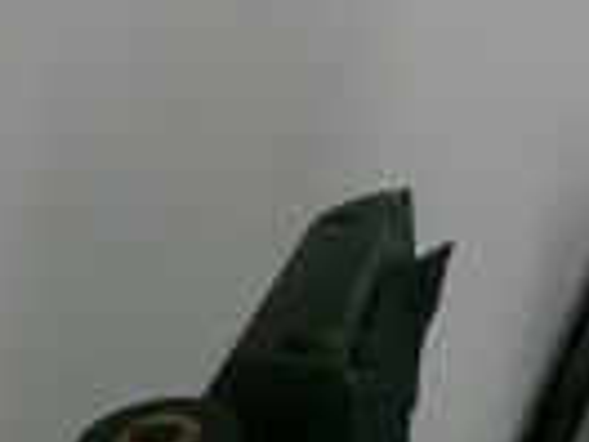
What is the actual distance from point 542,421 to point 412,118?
2.11 inches

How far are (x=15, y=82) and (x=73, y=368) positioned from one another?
0.050 m

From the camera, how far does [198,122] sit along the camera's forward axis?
0.552ft

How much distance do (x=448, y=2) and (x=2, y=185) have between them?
7.9cm

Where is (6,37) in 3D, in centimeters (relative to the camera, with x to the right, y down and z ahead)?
(-4.7, -3.1, 18.0)

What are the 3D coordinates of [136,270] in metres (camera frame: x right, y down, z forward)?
(-0.024, 0.008, 0.165)

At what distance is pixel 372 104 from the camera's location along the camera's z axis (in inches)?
6.39

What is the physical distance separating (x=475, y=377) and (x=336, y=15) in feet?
0.215

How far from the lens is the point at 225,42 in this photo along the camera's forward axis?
171 mm

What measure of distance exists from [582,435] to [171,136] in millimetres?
82

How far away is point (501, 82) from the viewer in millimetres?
158

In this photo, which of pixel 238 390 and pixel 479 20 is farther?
pixel 479 20

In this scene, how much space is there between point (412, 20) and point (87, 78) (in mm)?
55

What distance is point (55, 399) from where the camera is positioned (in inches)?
6.38

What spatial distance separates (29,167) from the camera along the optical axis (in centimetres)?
17.3

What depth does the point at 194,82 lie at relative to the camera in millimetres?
170

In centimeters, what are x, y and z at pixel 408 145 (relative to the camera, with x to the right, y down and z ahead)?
(1.9, -1.2, 15.9)

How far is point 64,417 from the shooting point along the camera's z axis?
0.529 feet

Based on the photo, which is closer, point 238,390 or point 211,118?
point 238,390

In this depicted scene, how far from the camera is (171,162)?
0.168 meters
